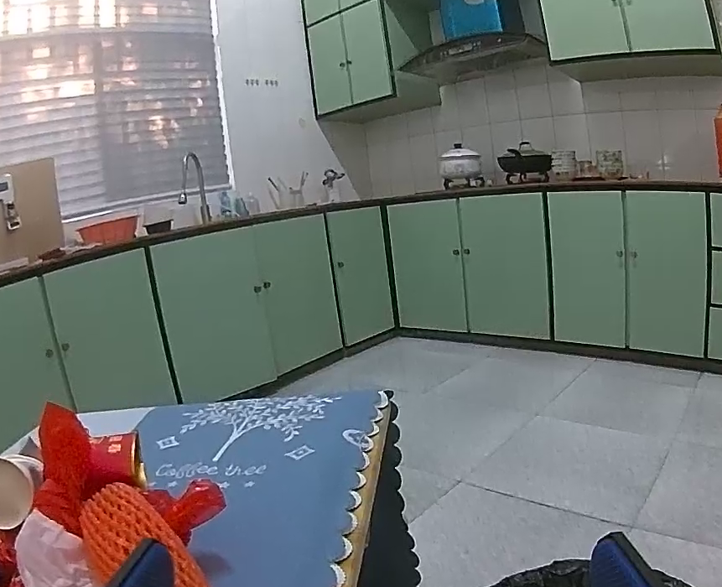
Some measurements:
Any idea how far the point at (678,482) is from the point at (346,294)? (in meters) -> 1.86 m.
Any idea how far the point at (607,506) is from the point at (211,351)? (in meters) -> 1.60 m.
Any idea how far the point at (279,246) is from the point at (25,402)? (in meters) -> 1.28 m.
Depth estimate for the point at (211,351), please. (in meters) -> 2.07 m.
